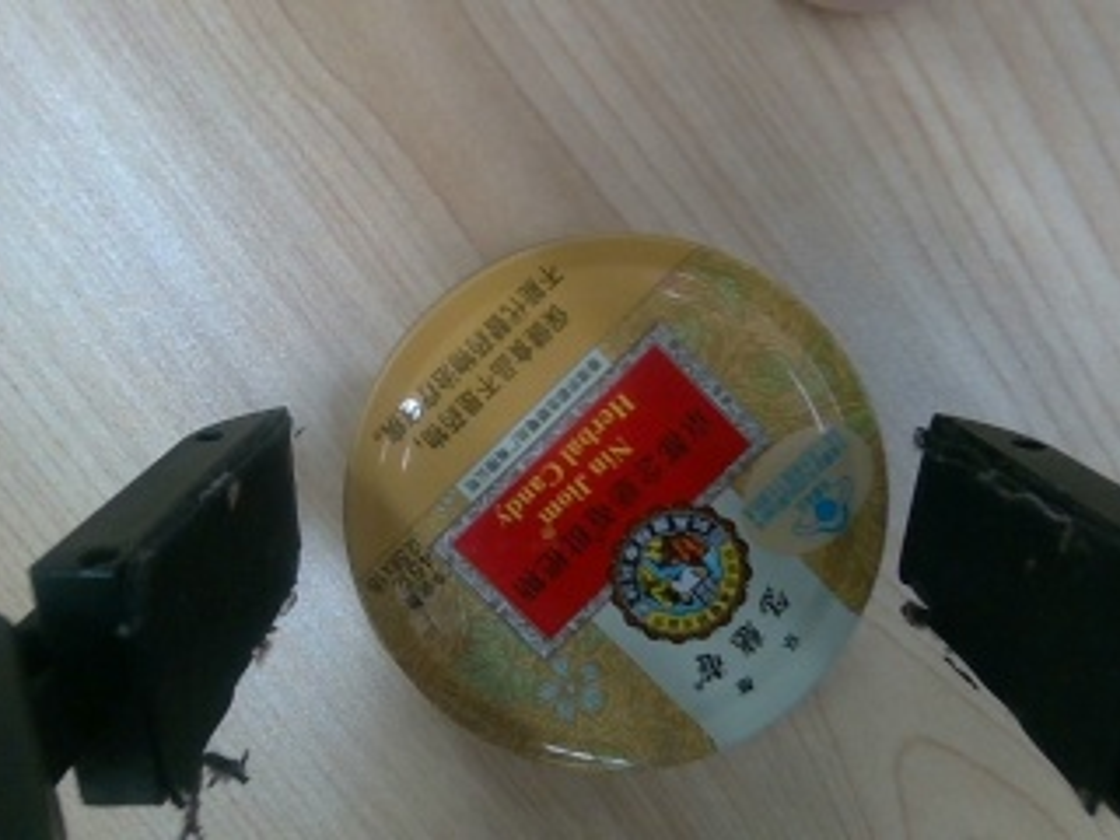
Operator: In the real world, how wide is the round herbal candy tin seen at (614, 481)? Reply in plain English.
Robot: Edge to edge, the round herbal candy tin seen at (614, 481) spans 69 mm.
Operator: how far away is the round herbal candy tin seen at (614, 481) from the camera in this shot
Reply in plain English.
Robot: The z-distance from the camera to the round herbal candy tin seen at (614, 481) is 97 mm.
